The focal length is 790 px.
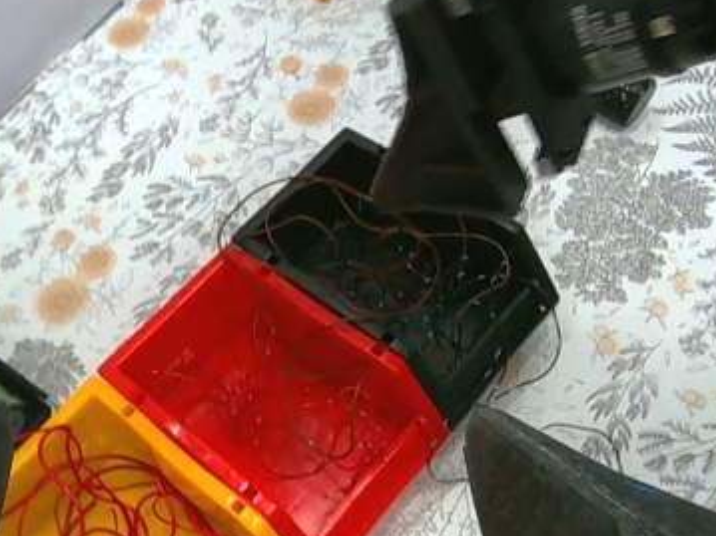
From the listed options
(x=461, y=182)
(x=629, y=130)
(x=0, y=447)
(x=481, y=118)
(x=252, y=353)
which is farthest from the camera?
(x=629, y=130)

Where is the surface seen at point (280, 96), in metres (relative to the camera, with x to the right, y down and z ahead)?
(-0.068, -0.146, 0.680)

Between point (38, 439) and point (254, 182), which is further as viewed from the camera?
point (254, 182)

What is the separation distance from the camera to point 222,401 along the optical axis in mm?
522

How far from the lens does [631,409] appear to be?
0.527 m

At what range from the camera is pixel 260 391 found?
52.8cm

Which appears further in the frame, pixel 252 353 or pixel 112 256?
pixel 112 256

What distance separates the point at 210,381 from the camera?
0.531m

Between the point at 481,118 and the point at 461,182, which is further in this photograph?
the point at 461,182

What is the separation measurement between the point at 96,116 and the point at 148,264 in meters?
0.169

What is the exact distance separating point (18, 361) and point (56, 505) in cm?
12.7

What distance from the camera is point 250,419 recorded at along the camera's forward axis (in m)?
0.516

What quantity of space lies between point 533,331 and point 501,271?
0.045 metres

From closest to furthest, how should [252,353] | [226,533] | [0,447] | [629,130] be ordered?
[0,447]
[226,533]
[252,353]
[629,130]

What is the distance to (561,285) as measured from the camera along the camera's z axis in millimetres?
577

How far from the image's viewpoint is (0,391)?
19.09 inches

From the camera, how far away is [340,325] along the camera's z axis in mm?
470

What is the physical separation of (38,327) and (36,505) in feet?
0.512

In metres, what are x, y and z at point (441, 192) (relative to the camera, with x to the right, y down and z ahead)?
(0.035, -0.032, 0.352)

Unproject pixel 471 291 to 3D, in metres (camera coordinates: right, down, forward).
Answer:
(0.075, 0.017, 0.541)

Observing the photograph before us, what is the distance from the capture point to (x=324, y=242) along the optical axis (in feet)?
1.928

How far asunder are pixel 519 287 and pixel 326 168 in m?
0.151

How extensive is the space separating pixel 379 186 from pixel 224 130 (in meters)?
0.326
